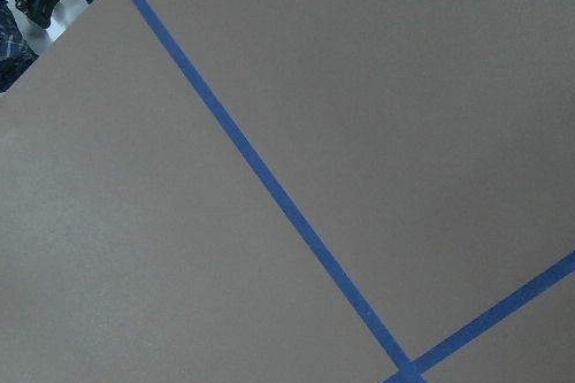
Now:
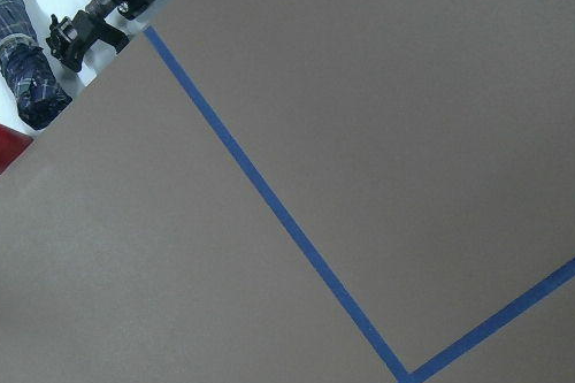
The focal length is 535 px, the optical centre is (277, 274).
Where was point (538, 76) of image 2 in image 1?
[559, 35]
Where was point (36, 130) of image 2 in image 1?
[0, 92]
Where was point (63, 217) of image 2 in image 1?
[30, 188]
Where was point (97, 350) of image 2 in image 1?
[69, 333]
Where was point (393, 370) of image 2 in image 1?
[394, 358]
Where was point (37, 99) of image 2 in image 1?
[1, 57]
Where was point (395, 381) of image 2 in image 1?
[395, 369]
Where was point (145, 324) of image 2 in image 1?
[122, 306]
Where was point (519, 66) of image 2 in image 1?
[538, 23]
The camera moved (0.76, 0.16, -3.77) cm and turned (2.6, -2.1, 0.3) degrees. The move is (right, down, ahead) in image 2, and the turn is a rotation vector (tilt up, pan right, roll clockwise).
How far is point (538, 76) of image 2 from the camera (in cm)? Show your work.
Same point in image 1: (559, 35)
Lens distortion: small
With the camera's turn undone = (559, 35) rotated by (-2.6, 2.1, -0.3) degrees = (578, 58)
Disparity in x = 578 − 538 = 40 px
Pixels from centre = 578 − 277 = 301 px
Depth = (focal length × move right − pixels from centre × move ahead) / disparity = (535 × 0.76 − 301 × (-3.77)) / 40 = (406.6 − (-1134.77)) / 40 = 1541.37 / 40 = 38.5 cm
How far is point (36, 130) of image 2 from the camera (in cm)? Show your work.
Same point in image 1: (0, 92)
Lens distortion: small
With the camera's turn undone = (0, 92) rotated by (-2.6, 2.1, -0.3) degrees = (27, 123)
Disparity in x = 27 − 36 = -9 px, too small to triangulate
Estimated depth ≈ 64.7 cm
